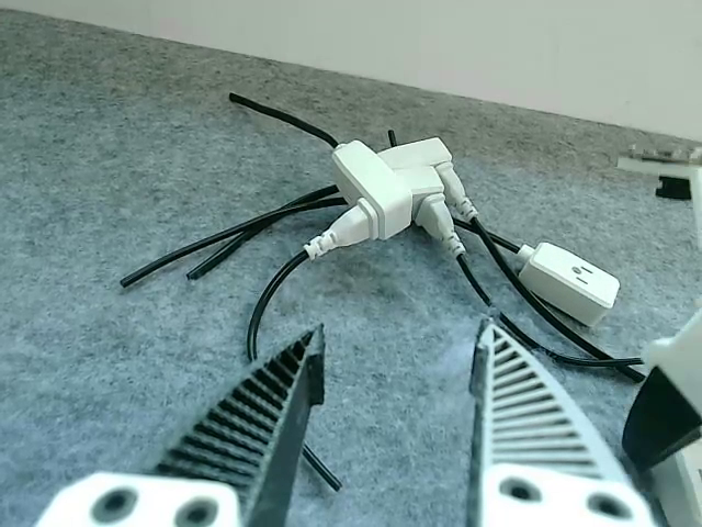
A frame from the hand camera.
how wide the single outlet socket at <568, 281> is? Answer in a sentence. My estimate is 3.1 centimeters.
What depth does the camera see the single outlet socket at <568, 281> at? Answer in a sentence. That's 26.3 centimeters.
